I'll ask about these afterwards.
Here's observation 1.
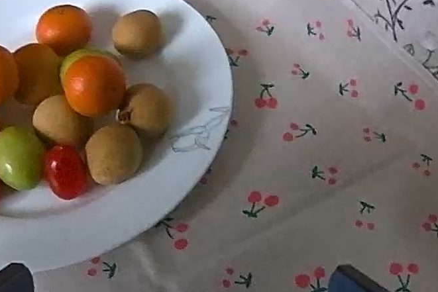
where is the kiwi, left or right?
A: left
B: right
A

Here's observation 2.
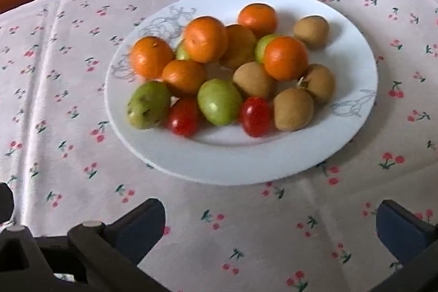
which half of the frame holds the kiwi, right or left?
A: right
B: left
A

